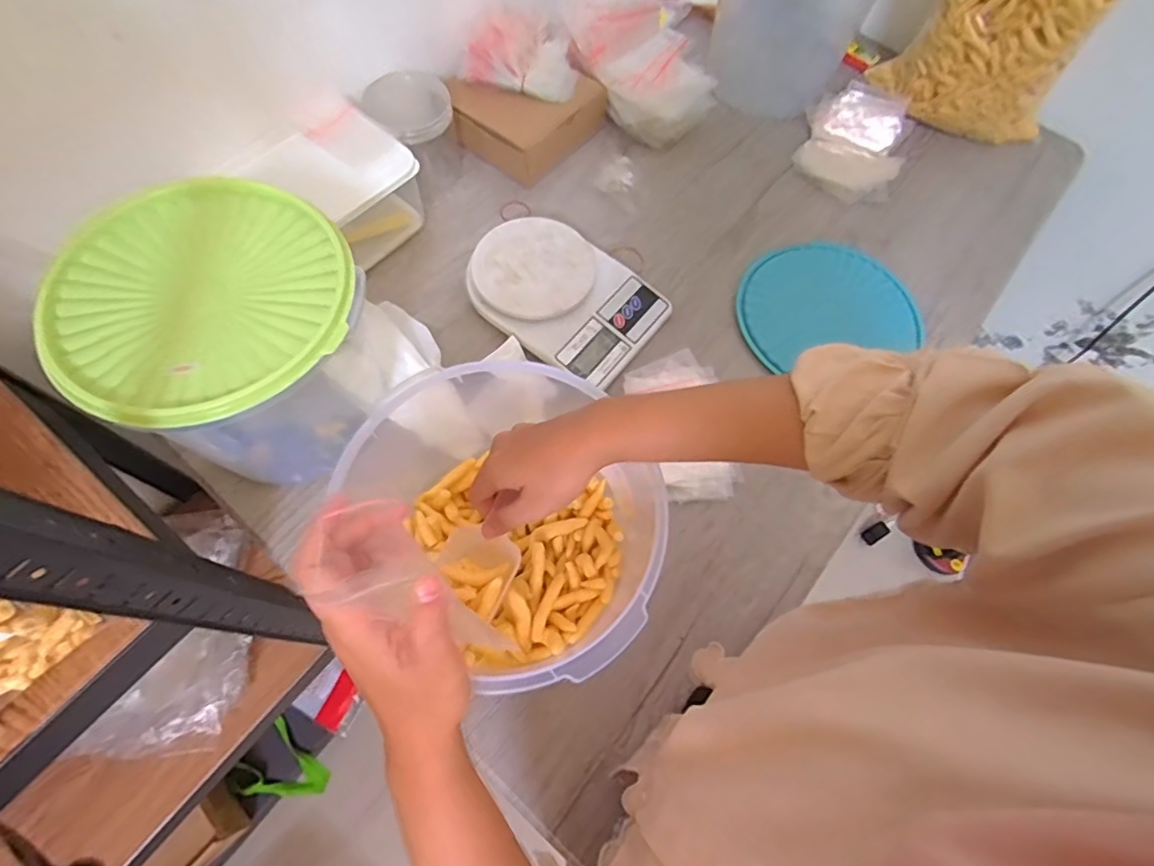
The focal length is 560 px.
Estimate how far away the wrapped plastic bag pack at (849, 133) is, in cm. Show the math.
Edges: (879, 90), (831, 194)
Physical size ≈ 14.8 cm
Size in pixels = √((879 - 831)² + (194 - 90)²) = 115 px
Depth = focal length × physical size / size in pixels = 560 × 14.8 / 115 = 72.1 cm
